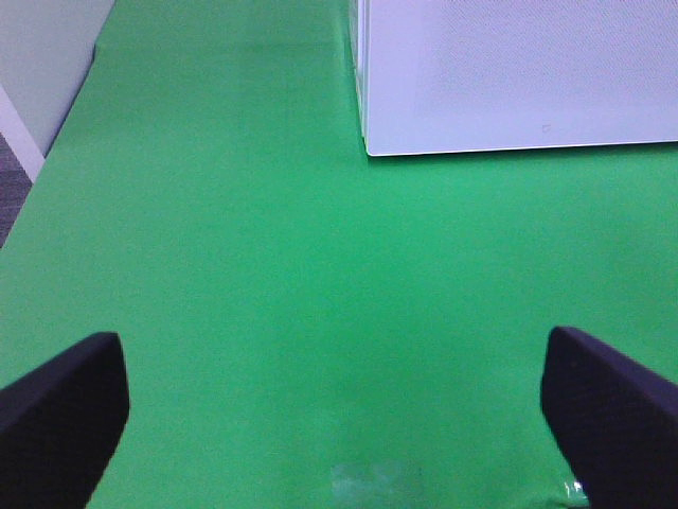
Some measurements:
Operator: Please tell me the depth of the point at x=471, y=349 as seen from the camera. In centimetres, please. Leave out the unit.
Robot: 40.1
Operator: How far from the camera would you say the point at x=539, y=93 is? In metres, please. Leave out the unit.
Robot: 0.503
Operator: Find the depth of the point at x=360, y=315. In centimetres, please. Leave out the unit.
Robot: 42.5
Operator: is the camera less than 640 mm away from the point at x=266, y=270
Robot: yes
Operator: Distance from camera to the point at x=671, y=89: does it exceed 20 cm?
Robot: yes
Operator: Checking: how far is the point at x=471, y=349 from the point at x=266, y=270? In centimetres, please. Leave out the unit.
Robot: 18.5
